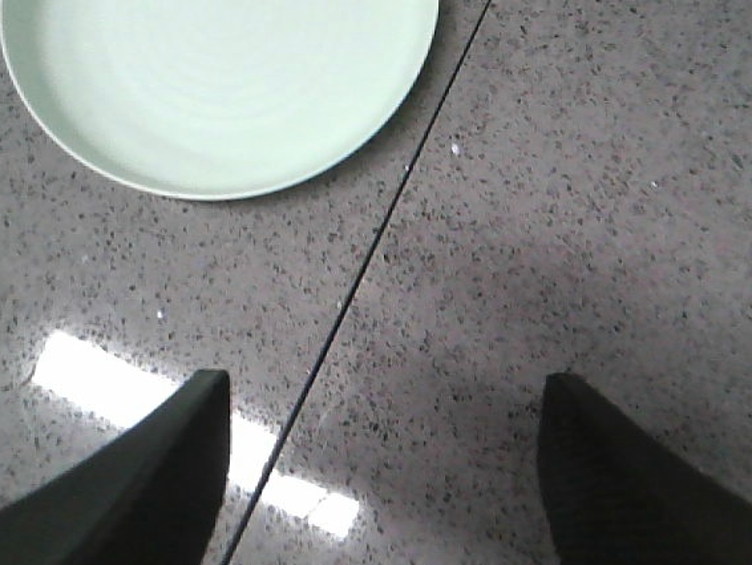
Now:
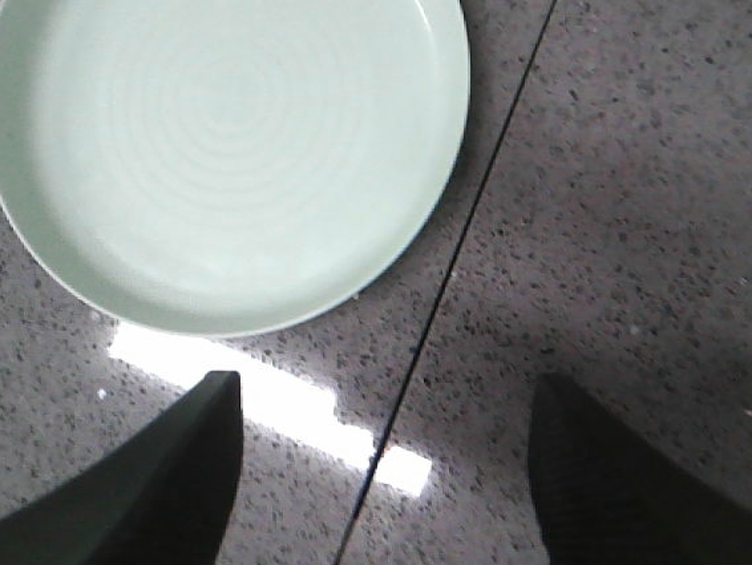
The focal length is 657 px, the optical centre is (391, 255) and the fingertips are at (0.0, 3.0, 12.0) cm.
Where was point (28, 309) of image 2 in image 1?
[19, 180]
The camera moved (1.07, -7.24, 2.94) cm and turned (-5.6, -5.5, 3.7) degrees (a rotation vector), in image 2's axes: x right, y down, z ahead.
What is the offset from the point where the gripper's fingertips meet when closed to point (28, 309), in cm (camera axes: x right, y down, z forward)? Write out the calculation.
Match in image 1: (19, 180)
Lens distortion: small
With the camera's turn undone = (19, 180) rotated by (5.6, 5.5, -3.7) degrees = (88, 141)
Shift in y = 141 - 309 = -168 px
Pixels from centre = 141 - 255 = -114 px
Depth = (focal length · move down - pixels from centre · move ahead) / shift = (657 · (-7.24) - (-114) · 2.94) / (-168) = (-4756.68 - (-335.16)) / (-168) = -4421.52 / (-168) = 26.3 cm
Right of the camera = (x - centre x) · depth / focal length = (28 - 391) · 26.3 / 657 = -14.5 cm
Down from the camera = (y - centre y) · depth / focal length = (309 - 255) · 26.3 / 657 = 2.2 cm
From the fingertips = (right, down, depth) - fingertips = (-14.5, 2.2, 26.3) - (0.0, 3.0, 12.0) = (-14.5, -0.8, 14.3) cm
Would closing now pinch that exact spot? no
